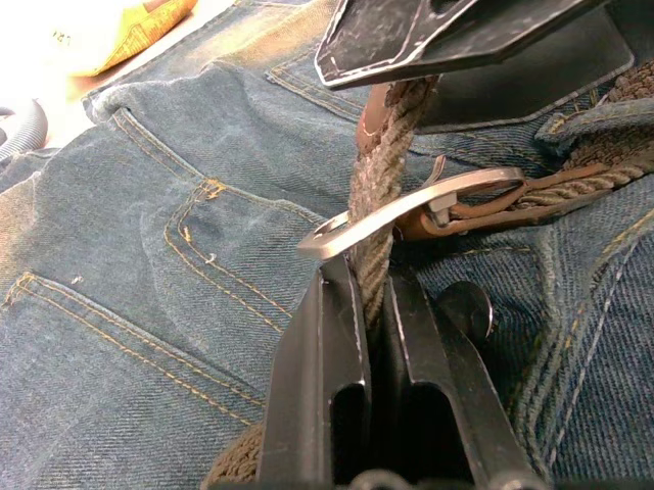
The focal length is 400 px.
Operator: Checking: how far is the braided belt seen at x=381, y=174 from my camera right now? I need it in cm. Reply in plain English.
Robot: Looks like 7.8 centimeters.
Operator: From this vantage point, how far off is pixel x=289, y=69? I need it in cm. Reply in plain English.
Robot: It's about 25.2 centimeters away.
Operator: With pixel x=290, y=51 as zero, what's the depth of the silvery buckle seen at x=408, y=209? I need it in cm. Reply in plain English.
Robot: -19.5 centimeters, approximately.
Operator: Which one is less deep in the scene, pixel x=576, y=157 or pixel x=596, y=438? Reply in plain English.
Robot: Pixel x=596, y=438 is nearer.
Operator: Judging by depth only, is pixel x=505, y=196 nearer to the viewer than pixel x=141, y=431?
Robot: yep
